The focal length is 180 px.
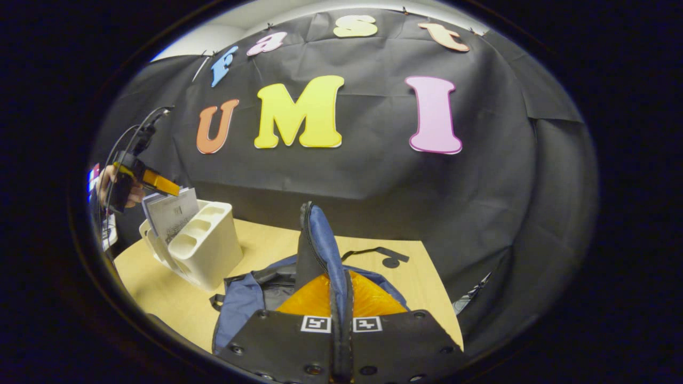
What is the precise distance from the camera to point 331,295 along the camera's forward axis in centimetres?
9.8

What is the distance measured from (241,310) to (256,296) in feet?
0.185

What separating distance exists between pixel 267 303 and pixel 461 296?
83.9 centimetres

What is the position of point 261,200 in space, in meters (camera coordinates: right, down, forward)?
(-0.310, -0.035, 0.657)

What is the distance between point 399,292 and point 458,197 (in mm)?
374

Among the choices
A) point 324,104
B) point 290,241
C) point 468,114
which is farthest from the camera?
point 290,241

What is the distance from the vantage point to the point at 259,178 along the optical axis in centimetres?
62.7

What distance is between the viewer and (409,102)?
397mm

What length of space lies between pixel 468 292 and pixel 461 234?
1.289 feet

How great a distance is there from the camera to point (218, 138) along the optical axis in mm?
620

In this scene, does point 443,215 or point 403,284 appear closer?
point 403,284

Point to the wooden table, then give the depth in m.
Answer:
[267, 245], 0.566 m

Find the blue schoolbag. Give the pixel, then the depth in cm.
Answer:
(243,302), 27.6 cm

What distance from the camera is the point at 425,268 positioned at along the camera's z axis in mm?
460

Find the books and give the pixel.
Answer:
[171, 216]

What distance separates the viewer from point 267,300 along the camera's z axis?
30.1cm

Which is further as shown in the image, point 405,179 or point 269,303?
point 405,179

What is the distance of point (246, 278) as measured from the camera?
346 mm

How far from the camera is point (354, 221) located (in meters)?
0.605

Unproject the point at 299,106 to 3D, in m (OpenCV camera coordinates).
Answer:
(-0.134, -0.401, 0.501)
